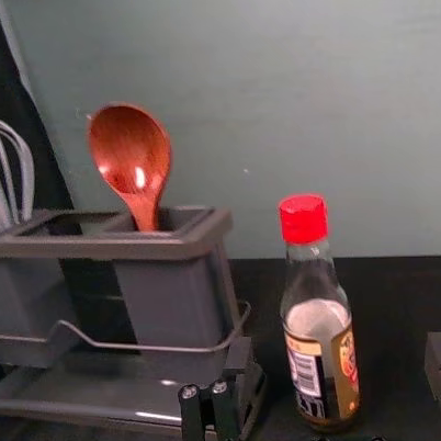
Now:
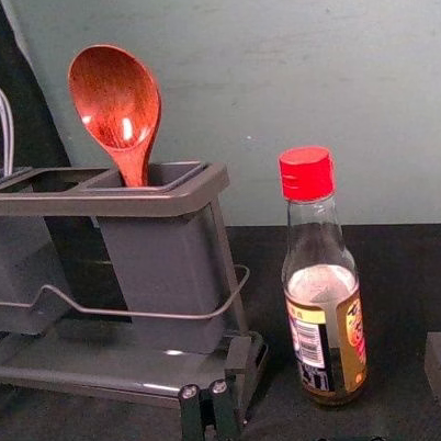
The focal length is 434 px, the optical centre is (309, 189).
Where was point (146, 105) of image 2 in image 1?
[158, 156]
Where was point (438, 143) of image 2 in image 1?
[427, 175]
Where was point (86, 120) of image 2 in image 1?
[102, 169]
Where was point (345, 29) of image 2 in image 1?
[336, 68]
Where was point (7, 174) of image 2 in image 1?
[26, 218]
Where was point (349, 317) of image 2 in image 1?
[343, 349]
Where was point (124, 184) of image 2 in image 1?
[137, 228]
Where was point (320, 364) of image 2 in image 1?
[317, 393]
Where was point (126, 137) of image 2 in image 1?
[139, 184]
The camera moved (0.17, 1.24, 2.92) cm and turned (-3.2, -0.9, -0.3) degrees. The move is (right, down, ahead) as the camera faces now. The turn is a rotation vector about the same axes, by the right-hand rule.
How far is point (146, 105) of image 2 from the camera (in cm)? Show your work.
Match in image 1: (158, 156)
Lens distortion: small
Corrected for the turn = (158, 156) rotated by (3.2, 0.9, 0.3) degrees = (165, 131)
Parallax in y = 131 - 105 = 26 px
Pixels from centre = 131 - 189 = -58 px
Depth = (focal length * move down - pixels from centre * move ahead) / parallax = (434 * 1.24 - (-58) * 2.92) / 26 = (538.16 - (-169.36)) / 26 = 707.52 / 26 = 27.2 cm
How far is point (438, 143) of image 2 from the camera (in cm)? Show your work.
Match in image 1: (427, 175)
Lens distortion: small
Corrected for the turn = (427, 175) rotated by (3.2, 0.9, 0.3) degrees = (435, 151)
Parallax in y = 151 - 143 = 8 px, too small to triangulate
Depth by eye: about 77.5 cm
